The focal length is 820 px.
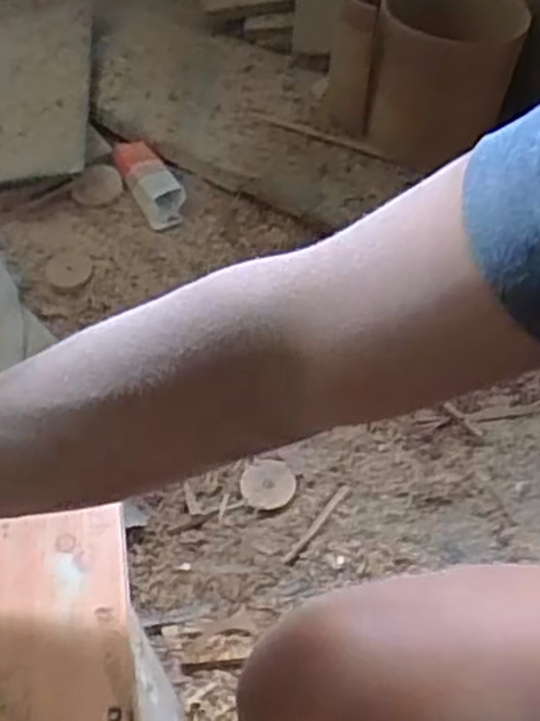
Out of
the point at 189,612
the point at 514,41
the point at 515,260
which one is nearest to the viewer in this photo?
the point at 515,260

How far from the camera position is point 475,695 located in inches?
13.69

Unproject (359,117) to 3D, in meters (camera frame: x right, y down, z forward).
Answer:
(0.105, -0.289, 1.008)

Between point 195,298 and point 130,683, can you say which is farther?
point 130,683

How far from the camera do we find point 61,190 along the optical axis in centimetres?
97.2

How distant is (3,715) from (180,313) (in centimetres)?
22.7

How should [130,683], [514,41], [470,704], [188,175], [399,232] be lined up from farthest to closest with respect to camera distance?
[188,175]
[514,41]
[130,683]
[470,704]
[399,232]

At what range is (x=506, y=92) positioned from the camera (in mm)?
964

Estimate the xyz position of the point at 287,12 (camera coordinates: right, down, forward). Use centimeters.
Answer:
(2.2, -47.3, 115.2)

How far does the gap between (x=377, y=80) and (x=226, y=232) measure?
0.795 feet

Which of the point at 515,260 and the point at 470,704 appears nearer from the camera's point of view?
the point at 515,260

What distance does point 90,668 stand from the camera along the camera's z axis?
39.7 cm

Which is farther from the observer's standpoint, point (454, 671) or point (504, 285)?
point (454, 671)

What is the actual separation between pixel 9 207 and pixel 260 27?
0.436 m

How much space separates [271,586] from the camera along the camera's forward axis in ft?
2.405

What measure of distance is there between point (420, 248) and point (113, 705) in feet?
0.864

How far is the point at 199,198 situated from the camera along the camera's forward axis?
38.76 inches

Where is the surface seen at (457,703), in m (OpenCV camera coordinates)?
(0.078, 0.144, 0.346)

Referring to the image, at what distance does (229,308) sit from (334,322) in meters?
0.041

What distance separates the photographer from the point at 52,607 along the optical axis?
41.9 cm

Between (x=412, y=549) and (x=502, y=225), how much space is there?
21.60 inches

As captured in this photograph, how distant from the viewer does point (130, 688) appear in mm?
392

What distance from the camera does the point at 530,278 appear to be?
0.247m
